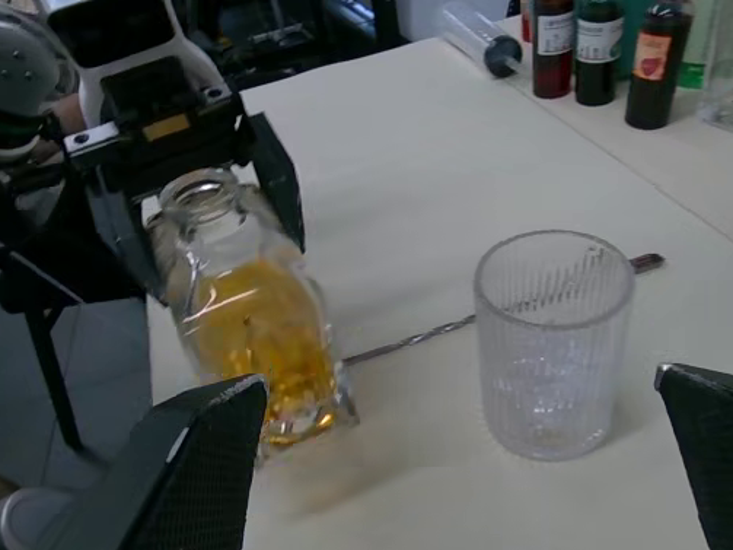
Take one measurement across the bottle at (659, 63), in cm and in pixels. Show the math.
Physical size ≈ 3.8 cm
Edges: (635, 57), (680, 68)
Size in pixels = sqrt((680 - 635)^2 + (68 - 57)^2) = 46 px
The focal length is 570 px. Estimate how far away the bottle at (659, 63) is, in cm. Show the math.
Depth = focal length * physical size / size in pixels = 570 * 3.8 / 46 = 47.1 cm
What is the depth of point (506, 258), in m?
0.268
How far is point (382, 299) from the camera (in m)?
0.387
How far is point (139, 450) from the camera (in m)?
0.068
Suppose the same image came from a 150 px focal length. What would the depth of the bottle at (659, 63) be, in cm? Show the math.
Depth = focal length * physical size / size in pixels = 150 * 3.8 / 46 = 12.4 cm
